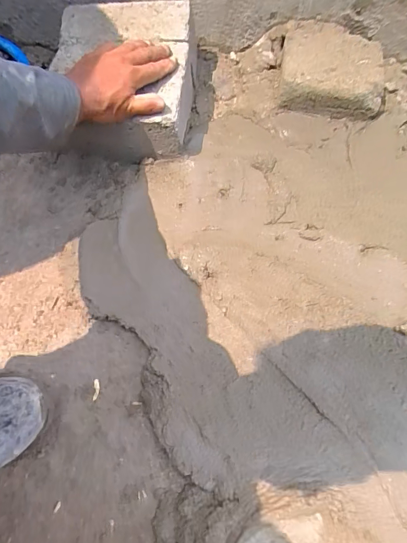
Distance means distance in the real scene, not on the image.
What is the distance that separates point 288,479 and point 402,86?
606 mm

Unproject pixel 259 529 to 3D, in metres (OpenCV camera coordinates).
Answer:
(0.055, 0.253, 0.386)

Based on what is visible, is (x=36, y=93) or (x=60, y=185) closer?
(x=36, y=93)

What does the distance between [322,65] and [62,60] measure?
384 millimetres

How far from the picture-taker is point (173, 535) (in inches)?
16.70

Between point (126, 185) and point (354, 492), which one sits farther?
point (126, 185)

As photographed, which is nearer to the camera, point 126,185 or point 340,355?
point 340,355

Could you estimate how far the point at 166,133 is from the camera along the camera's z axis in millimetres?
536

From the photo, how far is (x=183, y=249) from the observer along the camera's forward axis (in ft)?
1.756

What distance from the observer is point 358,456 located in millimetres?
431

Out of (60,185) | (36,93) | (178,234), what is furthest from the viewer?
(60,185)

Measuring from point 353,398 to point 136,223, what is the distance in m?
0.353

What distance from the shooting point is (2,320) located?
1.762 feet

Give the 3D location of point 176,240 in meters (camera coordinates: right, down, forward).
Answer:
(-0.037, -0.042, 0.544)

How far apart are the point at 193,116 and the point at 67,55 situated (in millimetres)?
203

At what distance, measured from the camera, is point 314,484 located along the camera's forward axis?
41.3cm

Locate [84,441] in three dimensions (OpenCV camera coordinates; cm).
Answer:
(-14.4, 20.7, 47.8)

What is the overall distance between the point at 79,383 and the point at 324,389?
1.001 feet

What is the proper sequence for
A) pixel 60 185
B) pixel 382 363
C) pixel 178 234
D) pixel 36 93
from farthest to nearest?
pixel 60 185, pixel 178 234, pixel 382 363, pixel 36 93

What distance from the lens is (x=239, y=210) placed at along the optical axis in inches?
22.15

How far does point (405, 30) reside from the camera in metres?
0.612

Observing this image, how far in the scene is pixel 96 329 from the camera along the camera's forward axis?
0.525m

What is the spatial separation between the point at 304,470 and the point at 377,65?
567 millimetres
